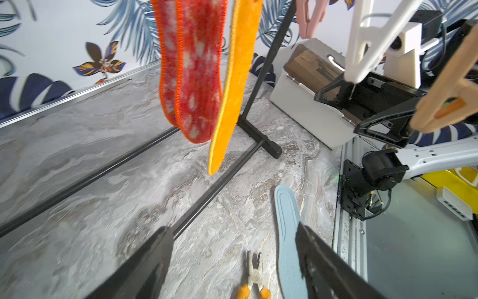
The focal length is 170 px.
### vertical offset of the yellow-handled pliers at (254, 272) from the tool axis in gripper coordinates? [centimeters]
Move 26.0 centimeters down.

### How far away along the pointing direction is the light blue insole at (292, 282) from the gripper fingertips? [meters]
About 0.116 meters along the axis.

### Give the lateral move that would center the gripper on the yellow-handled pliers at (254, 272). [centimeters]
3.6 centimeters to the right, approximately.

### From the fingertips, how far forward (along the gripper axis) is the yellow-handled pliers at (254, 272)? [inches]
4.5 inches ahead.

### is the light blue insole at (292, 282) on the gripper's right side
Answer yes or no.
yes

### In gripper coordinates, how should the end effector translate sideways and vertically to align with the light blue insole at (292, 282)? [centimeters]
Move the gripper 11.5 centimeters to the right and 30.0 centimeters down.

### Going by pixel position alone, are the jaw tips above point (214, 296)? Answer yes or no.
Yes.

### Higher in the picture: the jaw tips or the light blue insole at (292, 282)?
In the picture, the jaw tips appear higher than the light blue insole at (292, 282).

